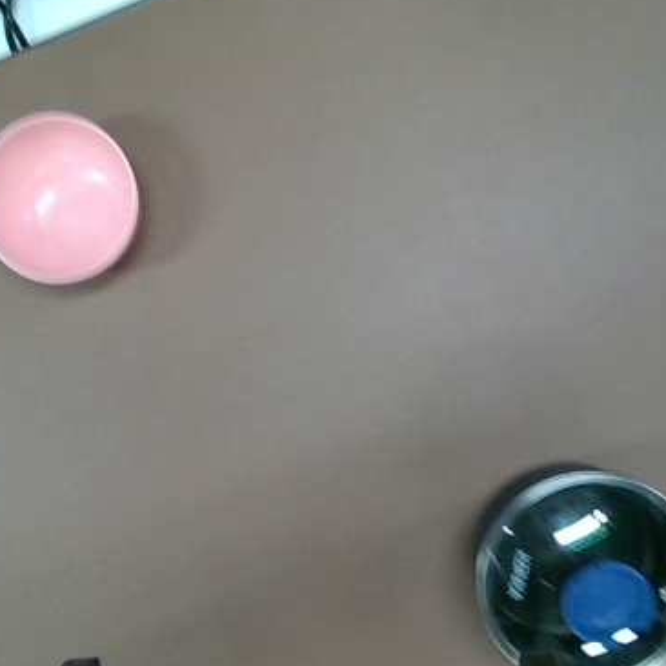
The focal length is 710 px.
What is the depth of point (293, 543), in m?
0.64
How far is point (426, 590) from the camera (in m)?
0.63
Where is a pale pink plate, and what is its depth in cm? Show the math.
Pixel: (57, 201)
Endpoints: (56, 113), (56, 282)
Size in the image = 282 - 113 = 169 px
True size: about 14.0 cm
Distance from the camera = focal length * true size / size in the image = 710 * 14.0 / 169 = 58.8 cm
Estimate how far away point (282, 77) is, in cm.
60.8
